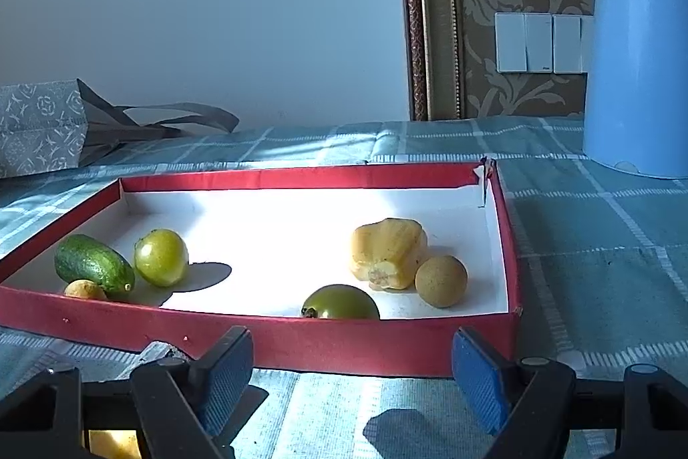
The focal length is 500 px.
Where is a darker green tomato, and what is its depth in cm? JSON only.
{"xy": [341, 302], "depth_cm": 21.7}
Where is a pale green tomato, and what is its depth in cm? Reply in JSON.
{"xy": [161, 257], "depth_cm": 28.2}
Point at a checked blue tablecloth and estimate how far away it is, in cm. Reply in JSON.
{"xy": [658, 307], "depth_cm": 23.6}
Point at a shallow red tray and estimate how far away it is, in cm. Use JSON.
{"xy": [347, 346], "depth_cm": 20.6}
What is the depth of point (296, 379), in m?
0.22
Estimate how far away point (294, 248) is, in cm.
32.9
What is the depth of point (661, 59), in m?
0.39
